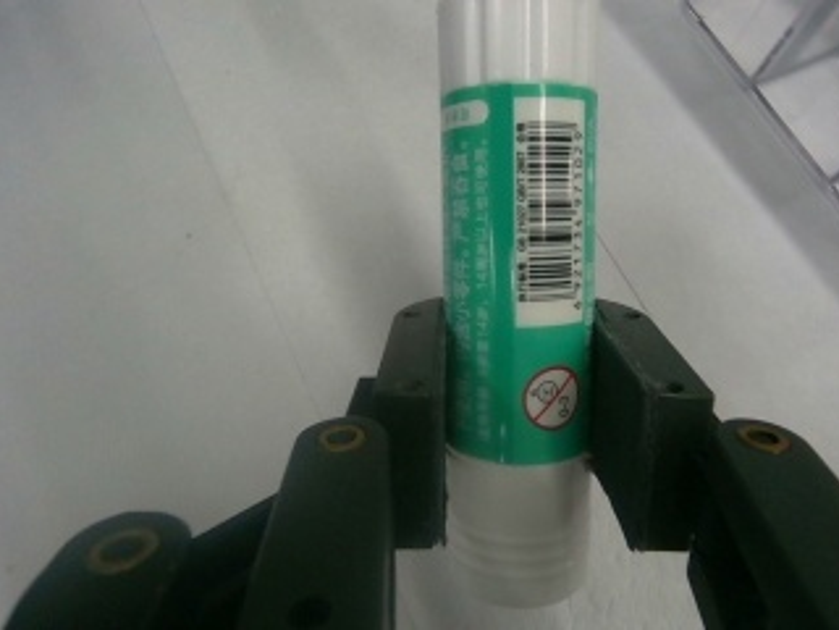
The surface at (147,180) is 0.0 cm above the table.
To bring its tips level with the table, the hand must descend 4.0 cm.
